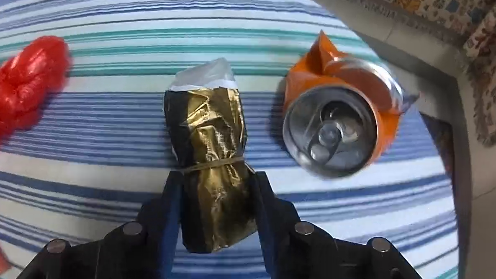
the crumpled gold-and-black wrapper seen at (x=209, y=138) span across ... 2.8cm
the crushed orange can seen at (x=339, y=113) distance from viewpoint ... 11.0cm
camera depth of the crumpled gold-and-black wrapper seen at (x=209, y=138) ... 10.4cm
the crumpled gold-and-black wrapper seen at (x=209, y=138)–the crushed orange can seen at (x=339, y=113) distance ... 6.0cm
